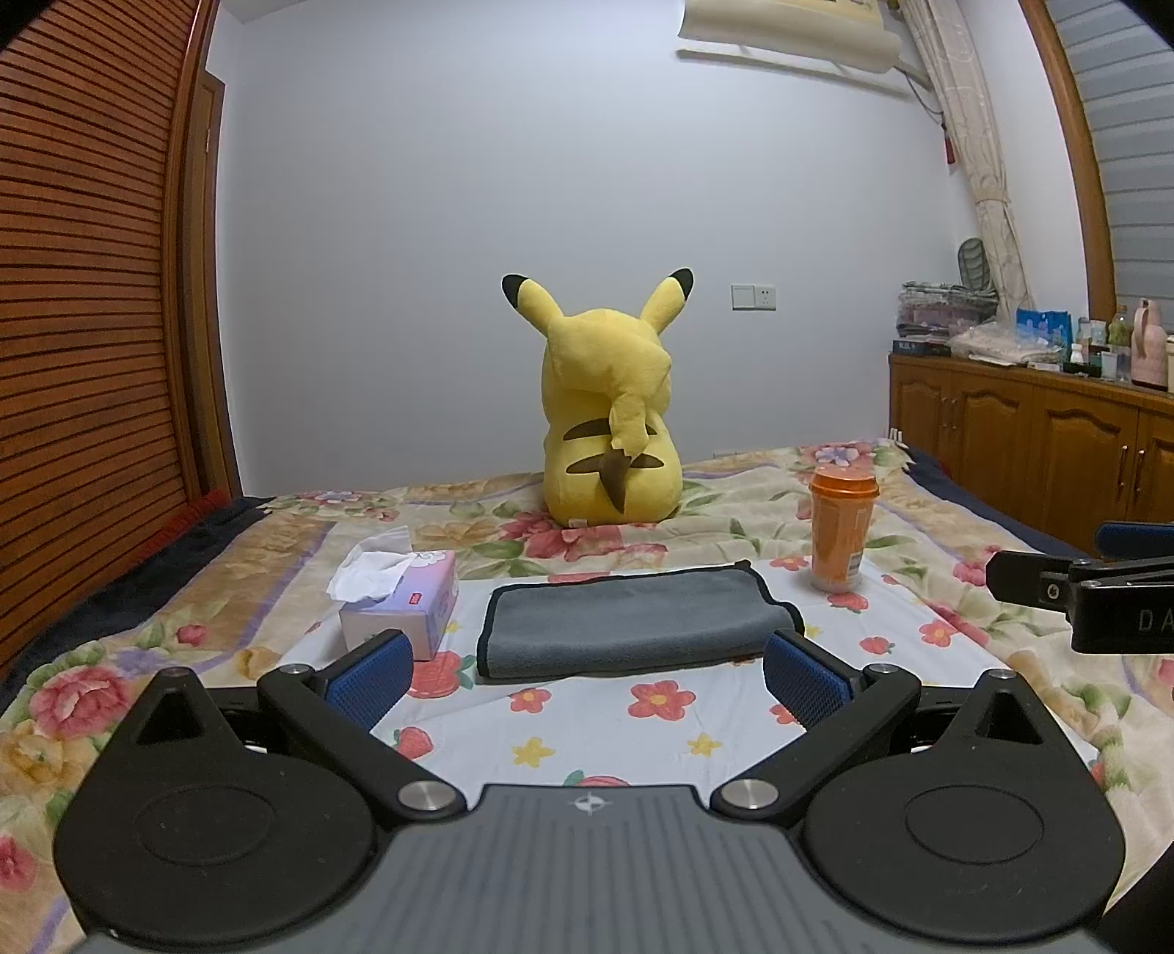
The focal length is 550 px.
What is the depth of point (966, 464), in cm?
150.3
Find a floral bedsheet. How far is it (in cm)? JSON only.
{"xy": [258, 597], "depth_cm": 61.7}
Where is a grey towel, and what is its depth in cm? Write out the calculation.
Pixel: (711, 614)
Edge pixels: (479, 638), (793, 606)
Apparent size = √((793 − 479)² + (638 − 606)²) = 316 px
Physical size ≈ 29.4 cm
Distance = focal length × physical size ÷ apparent size = 550 × 29.4 ÷ 316 = 51.2 cm
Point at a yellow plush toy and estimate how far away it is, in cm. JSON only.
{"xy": [613, 465], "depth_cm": 82.9}
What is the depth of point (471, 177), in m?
1.58
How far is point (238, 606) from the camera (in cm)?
58.6
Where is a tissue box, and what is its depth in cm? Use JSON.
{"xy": [422, 601], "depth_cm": 49.1}
